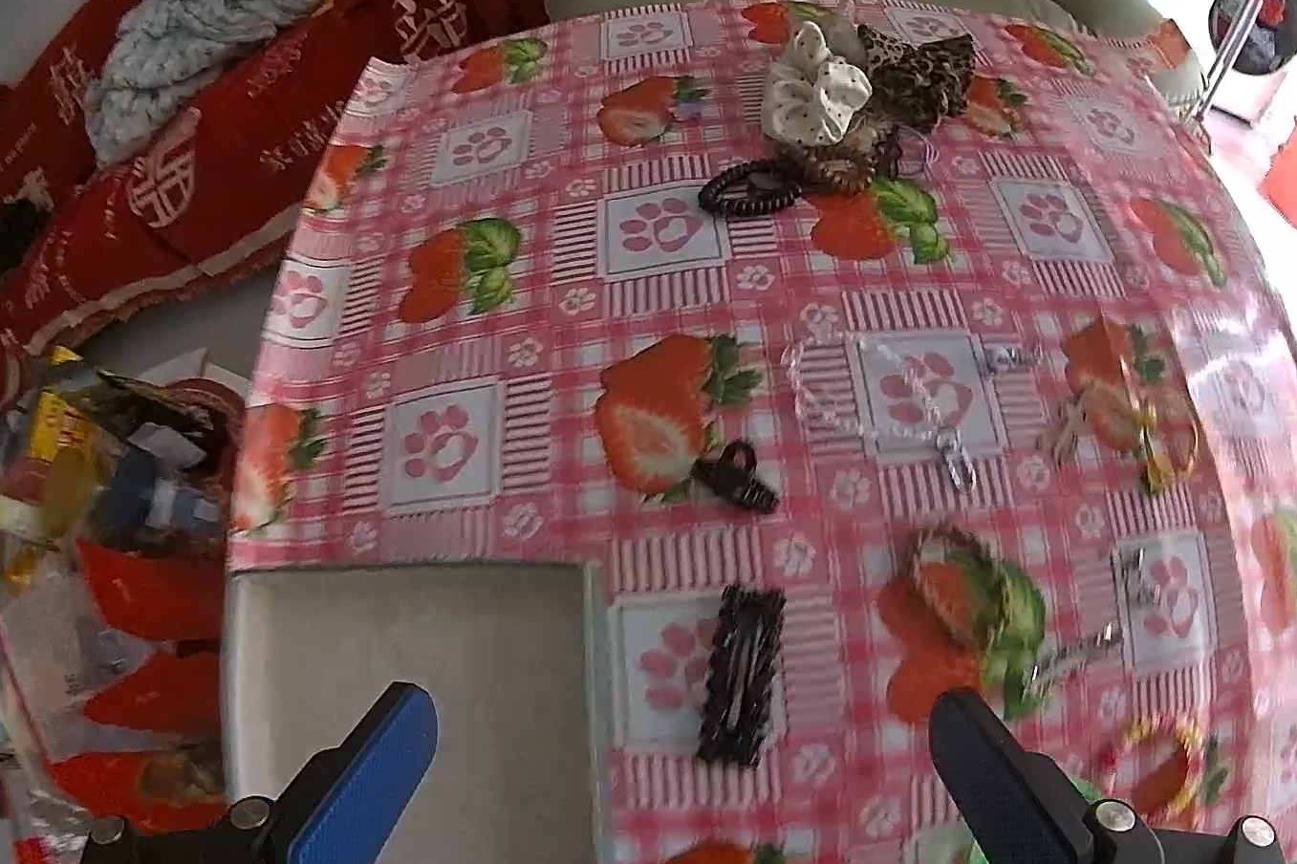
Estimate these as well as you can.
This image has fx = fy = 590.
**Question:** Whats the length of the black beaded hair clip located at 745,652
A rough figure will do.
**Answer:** 8 cm

